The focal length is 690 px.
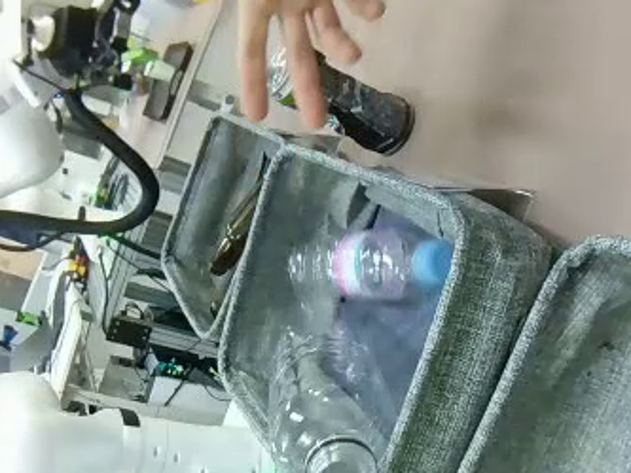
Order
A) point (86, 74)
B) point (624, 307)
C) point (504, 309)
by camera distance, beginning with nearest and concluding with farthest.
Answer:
1. point (624, 307)
2. point (504, 309)
3. point (86, 74)

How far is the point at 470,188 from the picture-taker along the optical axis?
472mm

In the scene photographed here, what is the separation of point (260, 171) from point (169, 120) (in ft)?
4.549

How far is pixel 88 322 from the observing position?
7.808 ft

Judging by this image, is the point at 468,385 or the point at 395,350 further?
the point at 395,350

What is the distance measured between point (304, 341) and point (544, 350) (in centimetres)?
35.5

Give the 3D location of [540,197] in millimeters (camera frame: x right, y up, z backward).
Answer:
(154, 29, -453)

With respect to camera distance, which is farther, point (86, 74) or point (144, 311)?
point (144, 311)

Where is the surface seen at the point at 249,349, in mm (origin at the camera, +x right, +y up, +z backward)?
(-62, -105, -633)

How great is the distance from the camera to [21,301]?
9.108 ft

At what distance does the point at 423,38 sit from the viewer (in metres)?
0.656

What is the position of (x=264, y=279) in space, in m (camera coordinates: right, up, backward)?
(-0.047, -0.039, -0.630)

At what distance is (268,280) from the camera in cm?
63.3

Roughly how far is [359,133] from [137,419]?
0.560 m

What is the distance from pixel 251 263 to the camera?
619 millimetres

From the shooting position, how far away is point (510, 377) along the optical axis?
31.5 centimetres

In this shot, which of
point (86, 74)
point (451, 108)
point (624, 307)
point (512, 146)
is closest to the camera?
point (624, 307)

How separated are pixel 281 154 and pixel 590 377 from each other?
33.8cm

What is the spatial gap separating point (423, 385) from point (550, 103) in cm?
23.6

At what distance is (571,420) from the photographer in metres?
0.340

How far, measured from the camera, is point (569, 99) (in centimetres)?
45.5

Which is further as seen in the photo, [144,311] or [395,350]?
[144,311]

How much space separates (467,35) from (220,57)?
69.97 inches
